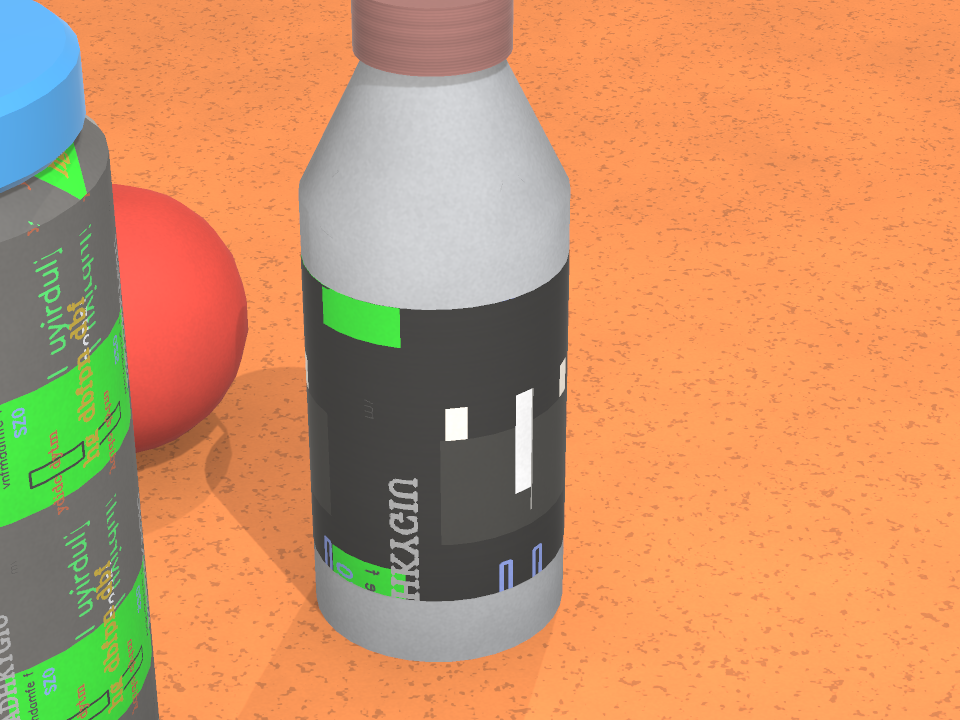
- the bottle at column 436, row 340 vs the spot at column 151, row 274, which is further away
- the spot at column 151, row 274
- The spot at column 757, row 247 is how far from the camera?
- 62.2 cm
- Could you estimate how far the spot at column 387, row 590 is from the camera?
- 44.9 cm
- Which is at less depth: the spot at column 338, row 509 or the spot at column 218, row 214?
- the spot at column 338, row 509
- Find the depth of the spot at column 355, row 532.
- 44.7 cm
